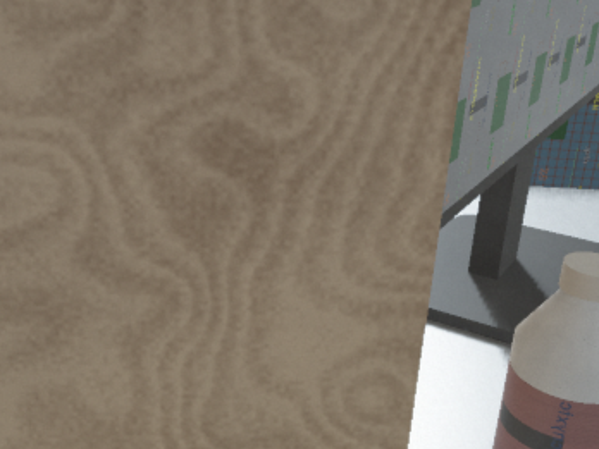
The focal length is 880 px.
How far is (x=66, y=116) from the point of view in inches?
10.70

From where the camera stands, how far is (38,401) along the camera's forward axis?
0.31m

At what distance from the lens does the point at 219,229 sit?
291mm

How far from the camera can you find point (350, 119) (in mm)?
280

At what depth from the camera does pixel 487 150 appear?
1.883 ft

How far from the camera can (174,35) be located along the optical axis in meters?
0.27

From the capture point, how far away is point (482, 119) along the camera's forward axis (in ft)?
1.79

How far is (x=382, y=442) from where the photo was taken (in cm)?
33.0

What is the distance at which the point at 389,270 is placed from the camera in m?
0.30
